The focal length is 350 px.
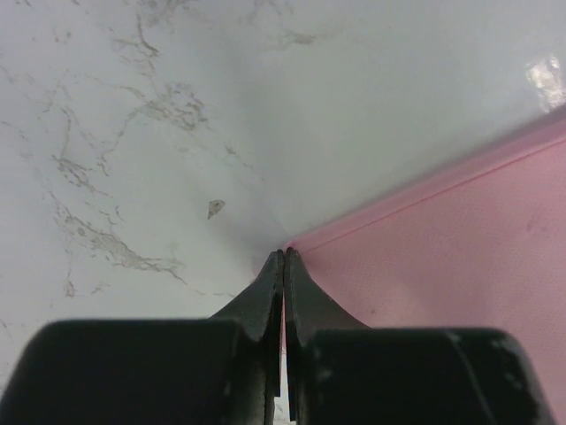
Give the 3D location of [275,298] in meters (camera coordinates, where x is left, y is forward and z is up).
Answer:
(0.003, 0.094, -0.023)

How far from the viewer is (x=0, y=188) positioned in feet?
0.58

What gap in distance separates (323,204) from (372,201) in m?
0.02

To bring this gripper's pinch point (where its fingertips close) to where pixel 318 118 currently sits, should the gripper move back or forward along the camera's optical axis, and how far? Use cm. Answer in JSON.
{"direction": "back", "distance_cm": 2.1}

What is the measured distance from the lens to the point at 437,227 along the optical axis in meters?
0.14

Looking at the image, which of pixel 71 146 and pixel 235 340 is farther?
pixel 71 146

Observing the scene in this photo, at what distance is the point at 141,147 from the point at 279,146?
0.06m

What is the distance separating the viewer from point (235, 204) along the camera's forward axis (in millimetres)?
150

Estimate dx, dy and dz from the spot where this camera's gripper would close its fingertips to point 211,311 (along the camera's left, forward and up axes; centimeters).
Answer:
(3.7, 2.8, -3.1)

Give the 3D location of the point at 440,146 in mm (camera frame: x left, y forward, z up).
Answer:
(-54, 122, 24)

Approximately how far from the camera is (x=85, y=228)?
174 millimetres

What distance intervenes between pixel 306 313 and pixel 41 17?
153 millimetres

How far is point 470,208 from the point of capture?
5.11 inches

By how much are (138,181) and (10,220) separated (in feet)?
0.29

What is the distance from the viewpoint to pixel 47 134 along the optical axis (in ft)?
0.51

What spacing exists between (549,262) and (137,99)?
17.4 cm

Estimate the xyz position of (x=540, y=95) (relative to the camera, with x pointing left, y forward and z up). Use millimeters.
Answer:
(-81, 110, 38)

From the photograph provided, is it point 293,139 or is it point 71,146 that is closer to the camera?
point 293,139

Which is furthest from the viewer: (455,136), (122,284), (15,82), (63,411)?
(122,284)

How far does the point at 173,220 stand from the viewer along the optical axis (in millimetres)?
160

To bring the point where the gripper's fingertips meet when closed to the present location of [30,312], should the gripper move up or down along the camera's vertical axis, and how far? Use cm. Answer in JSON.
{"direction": "down", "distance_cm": 4.2}

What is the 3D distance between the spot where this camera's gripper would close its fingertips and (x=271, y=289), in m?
0.05

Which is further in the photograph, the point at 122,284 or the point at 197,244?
the point at 122,284

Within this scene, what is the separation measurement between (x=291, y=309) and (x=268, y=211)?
2.64 inches

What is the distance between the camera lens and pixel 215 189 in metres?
0.15

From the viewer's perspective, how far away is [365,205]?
0.450ft

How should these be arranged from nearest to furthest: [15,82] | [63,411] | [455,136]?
[63,411]
[455,136]
[15,82]
